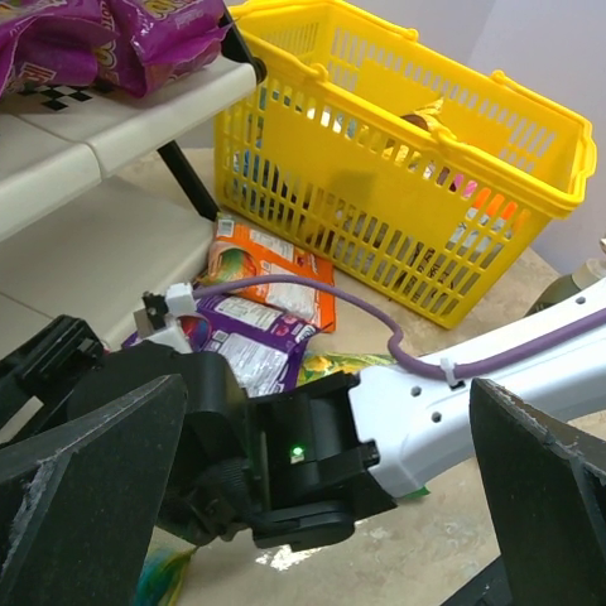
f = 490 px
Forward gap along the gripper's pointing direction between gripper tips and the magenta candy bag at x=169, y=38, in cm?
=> approx. 30.0 cm
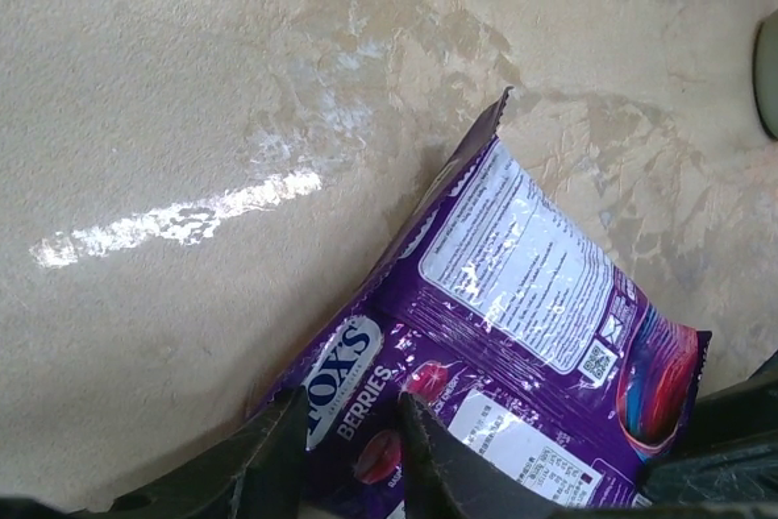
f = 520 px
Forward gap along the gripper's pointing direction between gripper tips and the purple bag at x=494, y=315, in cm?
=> approx. 2.4 cm
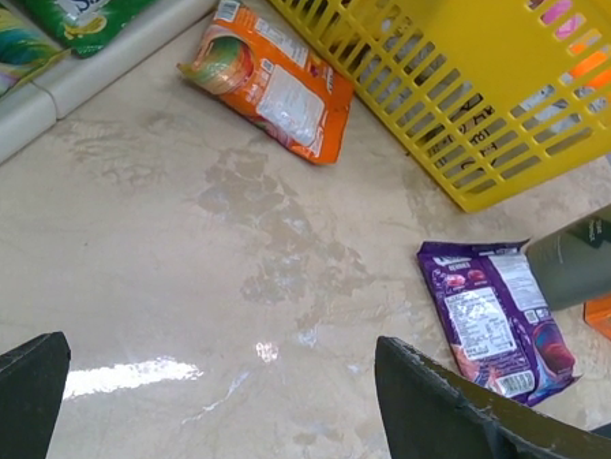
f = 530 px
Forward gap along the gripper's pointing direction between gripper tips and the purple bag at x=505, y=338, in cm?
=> approx. 18.1 cm
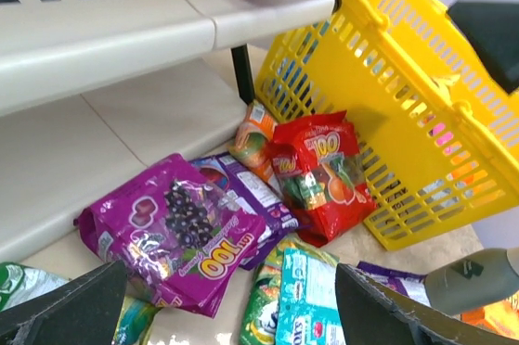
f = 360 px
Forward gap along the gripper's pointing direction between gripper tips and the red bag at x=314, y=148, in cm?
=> approx. 31.8 cm
